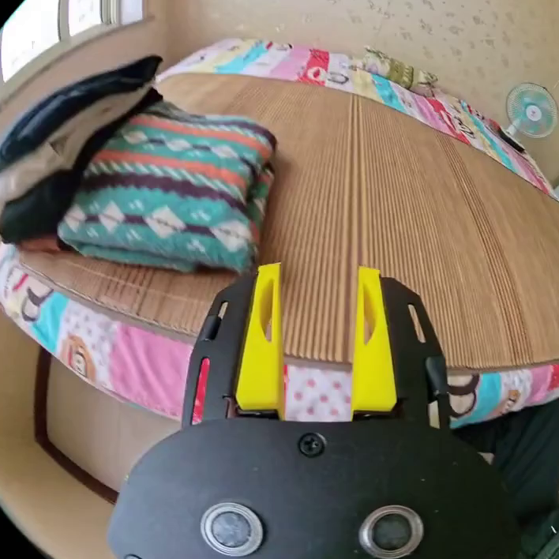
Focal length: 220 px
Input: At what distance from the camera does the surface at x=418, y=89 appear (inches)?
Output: About 31.5 in
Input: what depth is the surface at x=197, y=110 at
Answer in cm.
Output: About 49.3 cm
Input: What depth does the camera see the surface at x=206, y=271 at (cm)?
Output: About 28.7 cm
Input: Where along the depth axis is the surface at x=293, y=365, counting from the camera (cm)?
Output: About 25.0 cm
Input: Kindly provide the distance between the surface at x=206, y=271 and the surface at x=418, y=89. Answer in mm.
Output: About 1434 mm
